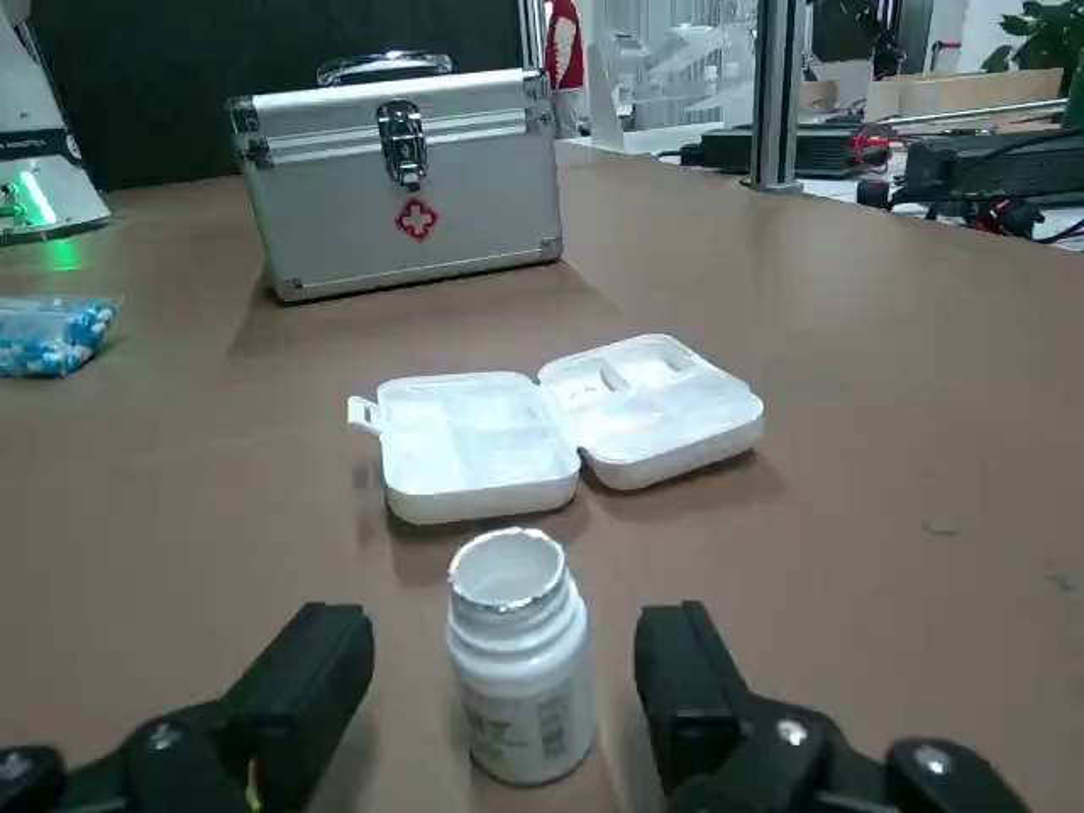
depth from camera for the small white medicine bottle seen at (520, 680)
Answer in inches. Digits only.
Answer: 5.4
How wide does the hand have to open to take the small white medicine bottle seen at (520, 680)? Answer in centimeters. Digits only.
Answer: 2.9
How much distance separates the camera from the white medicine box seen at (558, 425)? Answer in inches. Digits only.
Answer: 11.2
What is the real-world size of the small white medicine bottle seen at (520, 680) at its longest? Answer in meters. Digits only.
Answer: 0.061
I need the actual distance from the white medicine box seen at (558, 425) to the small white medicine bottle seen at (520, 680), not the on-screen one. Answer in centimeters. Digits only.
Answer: 15.6
